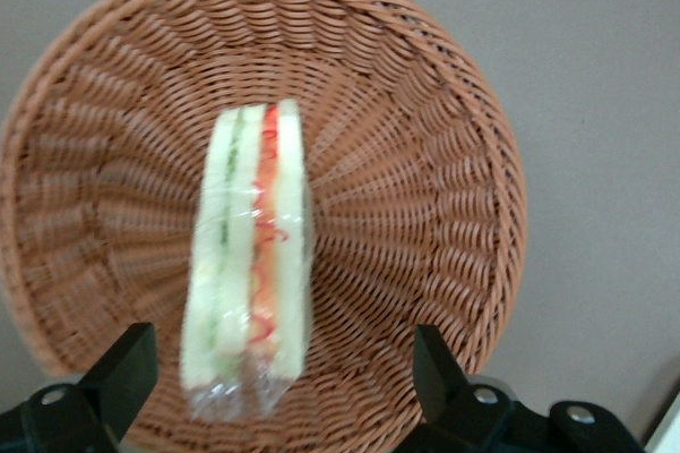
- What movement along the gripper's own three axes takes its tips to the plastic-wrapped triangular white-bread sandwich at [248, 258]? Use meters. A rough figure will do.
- left by 0.02 metres, up by 0.02 metres and forward by 0.03 metres
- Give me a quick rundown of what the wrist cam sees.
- A round woven basket sits on a plain grey surface with a wrapped white-bread sandwich inside it. Two black gripper fingers show at the bottom of the frame, and the image is a bit blurry.
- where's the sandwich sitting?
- inside the round basket
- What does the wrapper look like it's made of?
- It looks like thin clear plastic film.
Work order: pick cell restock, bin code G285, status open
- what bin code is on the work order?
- The bin code is G285.
